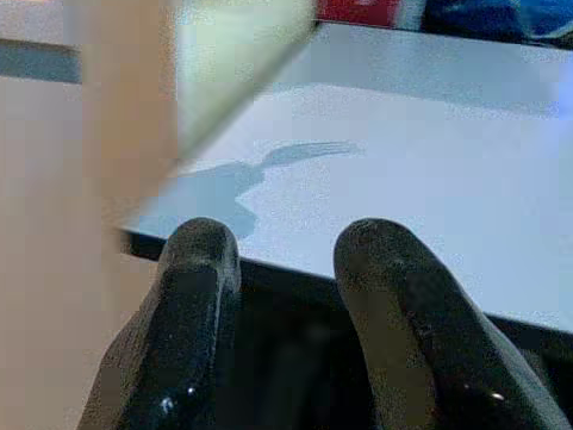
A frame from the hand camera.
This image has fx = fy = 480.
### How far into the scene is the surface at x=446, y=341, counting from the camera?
Around 0.065 metres

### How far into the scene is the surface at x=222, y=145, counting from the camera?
Around 0.346 metres

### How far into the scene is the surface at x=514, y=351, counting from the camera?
Around 0.067 metres

